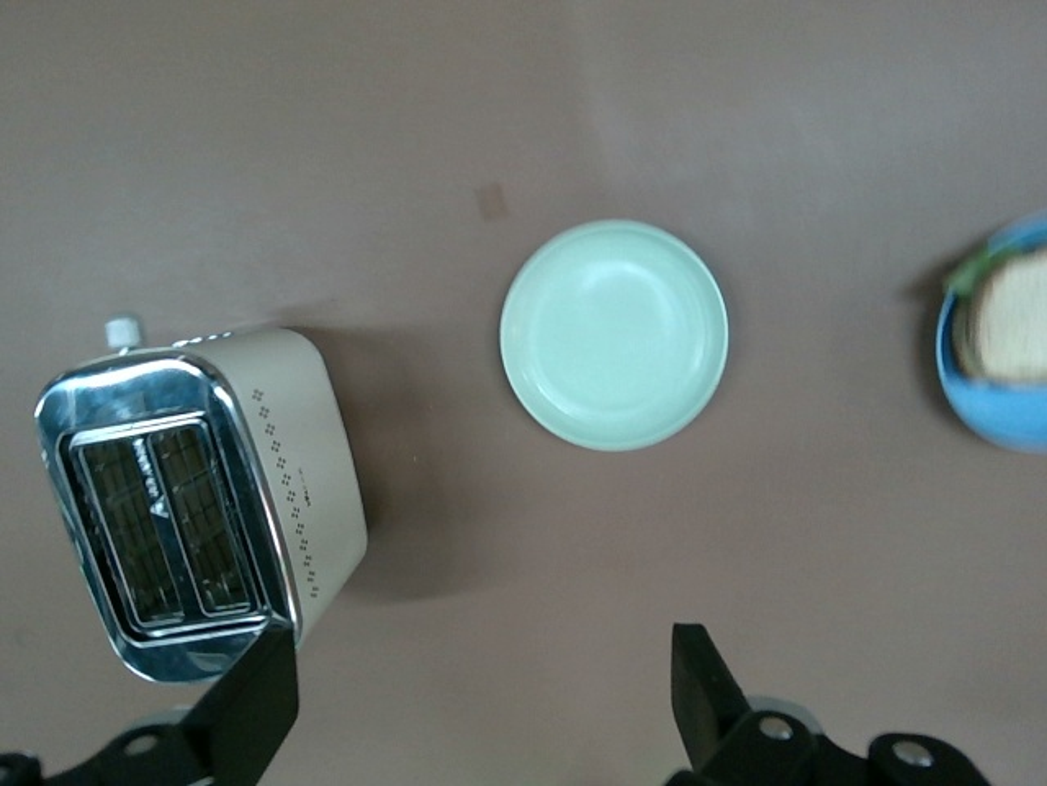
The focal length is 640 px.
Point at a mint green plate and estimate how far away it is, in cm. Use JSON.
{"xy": [612, 315], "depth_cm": 57.1}
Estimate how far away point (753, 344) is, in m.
0.58
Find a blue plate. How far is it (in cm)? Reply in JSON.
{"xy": [1005, 413], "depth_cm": 56.5}
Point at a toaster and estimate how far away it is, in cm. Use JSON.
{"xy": [198, 459], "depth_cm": 45.3}
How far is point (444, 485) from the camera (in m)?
0.62
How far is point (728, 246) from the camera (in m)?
0.56
